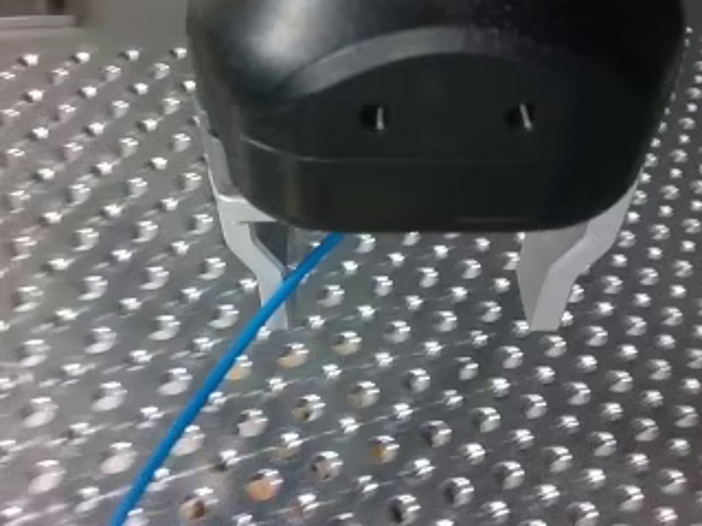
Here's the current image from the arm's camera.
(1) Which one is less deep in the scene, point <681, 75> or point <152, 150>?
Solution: Point <152, 150>
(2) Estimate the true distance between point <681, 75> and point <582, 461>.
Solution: 24.6 centimeters
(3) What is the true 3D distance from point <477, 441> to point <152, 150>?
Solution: 16.5 centimeters
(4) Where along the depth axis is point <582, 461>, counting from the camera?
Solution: 23.4 centimeters
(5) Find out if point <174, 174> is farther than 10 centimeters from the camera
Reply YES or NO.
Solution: YES
